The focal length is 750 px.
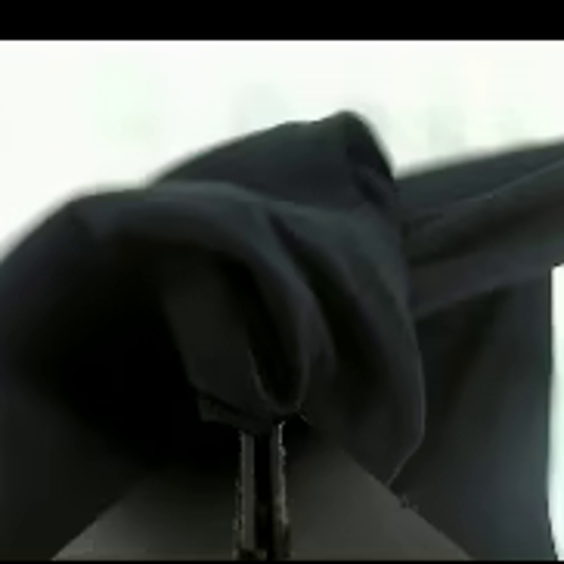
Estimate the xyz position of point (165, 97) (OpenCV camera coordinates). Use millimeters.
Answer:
(-54, -85, 347)

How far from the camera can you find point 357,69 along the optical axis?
0.430 metres

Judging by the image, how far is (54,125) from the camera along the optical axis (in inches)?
12.26

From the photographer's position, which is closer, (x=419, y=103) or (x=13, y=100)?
(x=13, y=100)

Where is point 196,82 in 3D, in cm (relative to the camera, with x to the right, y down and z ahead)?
(-4.1, -9.5, 35.9)

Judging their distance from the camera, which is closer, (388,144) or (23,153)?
(23,153)

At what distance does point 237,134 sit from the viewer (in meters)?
0.371

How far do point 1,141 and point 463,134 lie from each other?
299 millimetres

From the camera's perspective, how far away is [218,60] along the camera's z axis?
36.8 centimetres

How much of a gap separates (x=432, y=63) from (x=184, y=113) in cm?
19.2

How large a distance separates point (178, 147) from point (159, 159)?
1.2cm

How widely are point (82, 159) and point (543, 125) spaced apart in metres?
0.364

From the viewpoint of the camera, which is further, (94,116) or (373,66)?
(373,66)

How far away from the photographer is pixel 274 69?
390mm

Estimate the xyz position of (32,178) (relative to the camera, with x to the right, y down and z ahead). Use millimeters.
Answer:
(-101, -42, 303)

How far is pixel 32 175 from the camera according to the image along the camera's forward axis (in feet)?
0.995

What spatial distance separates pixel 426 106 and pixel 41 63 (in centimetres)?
24.3

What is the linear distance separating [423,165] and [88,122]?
217mm

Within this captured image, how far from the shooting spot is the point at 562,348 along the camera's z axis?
550 millimetres

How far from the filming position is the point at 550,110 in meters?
0.554

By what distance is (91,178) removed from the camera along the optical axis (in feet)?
1.048
